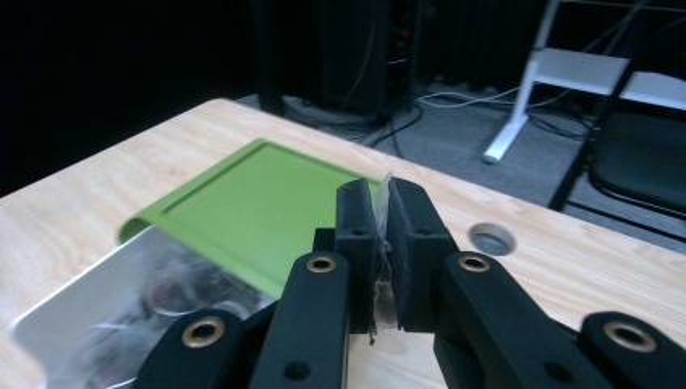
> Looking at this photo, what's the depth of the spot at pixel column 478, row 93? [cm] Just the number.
197.8
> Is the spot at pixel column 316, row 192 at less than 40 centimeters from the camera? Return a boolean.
True
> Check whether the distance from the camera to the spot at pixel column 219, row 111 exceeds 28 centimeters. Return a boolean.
True
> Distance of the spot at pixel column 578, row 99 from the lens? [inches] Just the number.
66.1
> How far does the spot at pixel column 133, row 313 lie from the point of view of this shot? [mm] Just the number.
226
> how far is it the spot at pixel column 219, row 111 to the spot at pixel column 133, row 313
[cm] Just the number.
47.5
